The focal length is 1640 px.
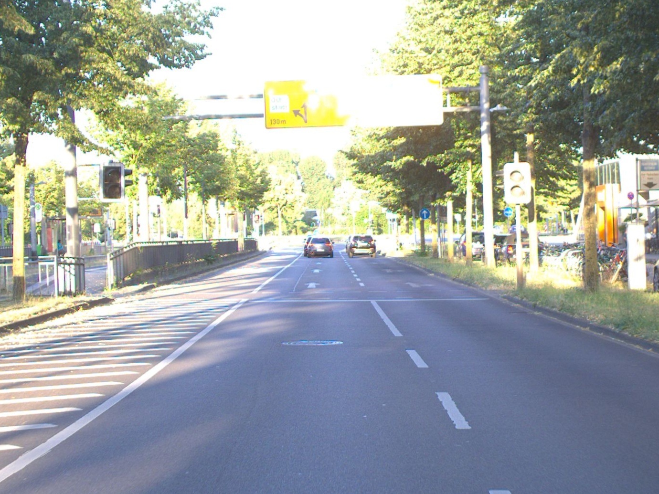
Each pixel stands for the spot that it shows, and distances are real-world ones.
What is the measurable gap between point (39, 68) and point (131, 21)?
2.08 m

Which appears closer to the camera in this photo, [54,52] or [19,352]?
[19,352]

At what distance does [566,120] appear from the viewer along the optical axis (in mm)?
42804

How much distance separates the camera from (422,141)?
64.9 meters

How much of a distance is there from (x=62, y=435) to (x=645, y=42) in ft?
53.2

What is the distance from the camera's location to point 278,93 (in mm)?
58241

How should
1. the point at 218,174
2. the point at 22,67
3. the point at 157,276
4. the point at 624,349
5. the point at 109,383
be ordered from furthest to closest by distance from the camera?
1. the point at 218,174
2. the point at 157,276
3. the point at 22,67
4. the point at 624,349
5. the point at 109,383

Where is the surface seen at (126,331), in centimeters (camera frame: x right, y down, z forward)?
(-320, 132, 2580)

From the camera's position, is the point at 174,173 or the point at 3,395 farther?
the point at 174,173

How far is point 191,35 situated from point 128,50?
2.56 m

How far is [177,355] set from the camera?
65.7ft

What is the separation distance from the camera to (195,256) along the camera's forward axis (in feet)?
209

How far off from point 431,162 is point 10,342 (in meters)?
54.6

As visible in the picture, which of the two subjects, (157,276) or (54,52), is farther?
(157,276)

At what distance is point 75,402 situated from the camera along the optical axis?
1470cm

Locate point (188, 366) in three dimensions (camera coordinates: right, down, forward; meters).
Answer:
(-1.58, 1.34, 18.38)

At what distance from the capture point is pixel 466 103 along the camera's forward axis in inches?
2513

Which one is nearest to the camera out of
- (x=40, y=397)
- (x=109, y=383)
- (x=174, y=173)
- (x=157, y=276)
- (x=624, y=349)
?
(x=40, y=397)

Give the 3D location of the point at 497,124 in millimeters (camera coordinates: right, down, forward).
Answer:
(6541, -4756, 63735)

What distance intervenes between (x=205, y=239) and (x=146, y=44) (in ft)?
120

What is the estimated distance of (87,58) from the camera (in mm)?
32811

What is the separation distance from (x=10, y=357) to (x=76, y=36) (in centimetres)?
1334

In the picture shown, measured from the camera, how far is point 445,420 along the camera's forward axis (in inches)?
515
